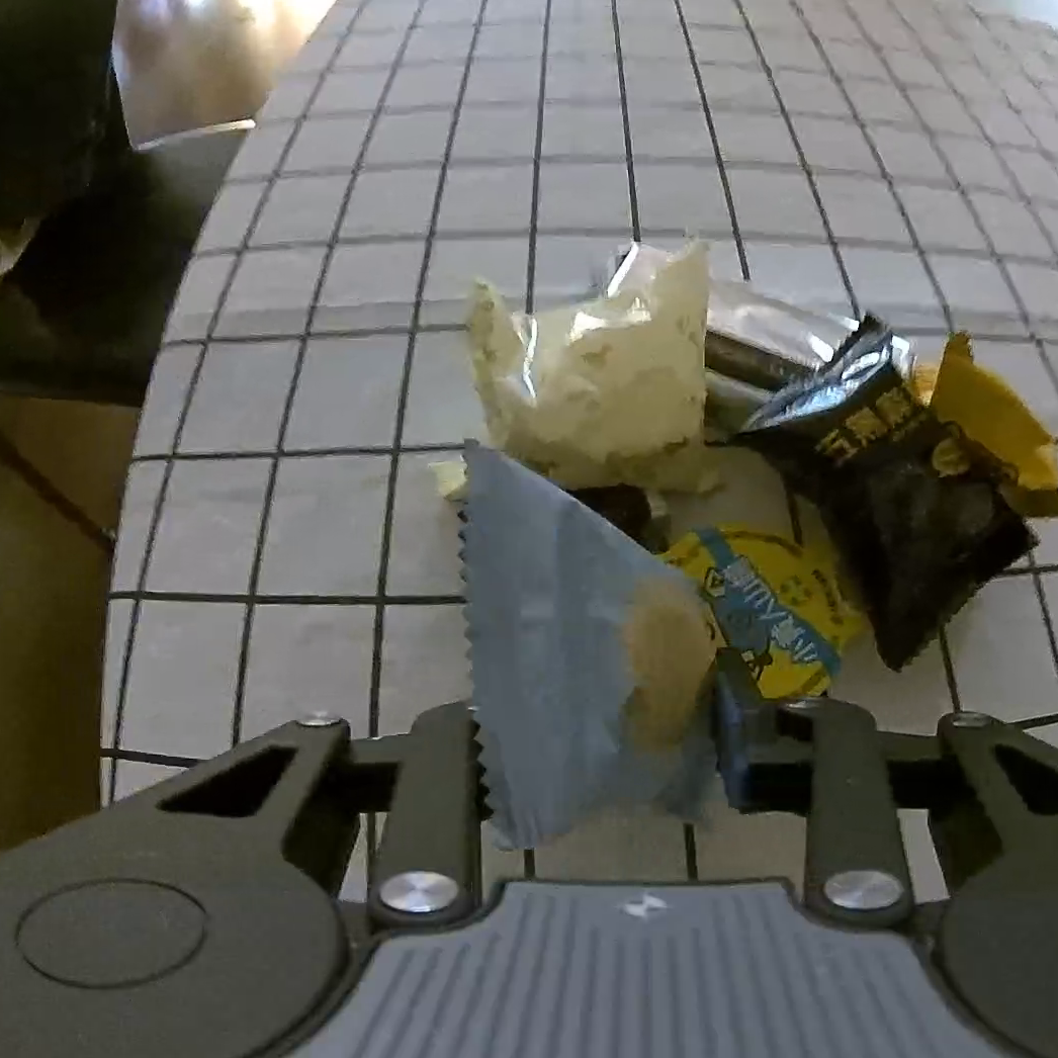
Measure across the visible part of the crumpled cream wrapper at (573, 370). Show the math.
Physical size ≈ 5.7 cm
Edge pixels: (472, 374), (704, 366)
Size in the image = √((704 − 472)² + (374 − 366)²) = 232 px
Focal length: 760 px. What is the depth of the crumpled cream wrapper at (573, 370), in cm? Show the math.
Depth = focal length × physical size / size in the image = 760 × 5.7 / 232 = 18.7 cm
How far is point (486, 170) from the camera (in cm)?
29.0
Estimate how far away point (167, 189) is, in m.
0.725
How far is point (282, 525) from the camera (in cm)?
20.3
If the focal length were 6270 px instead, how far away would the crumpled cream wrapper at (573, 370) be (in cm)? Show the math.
Depth = focal length × physical size / size in the image = 6270 × 5.7 / 232 = 154.0 cm
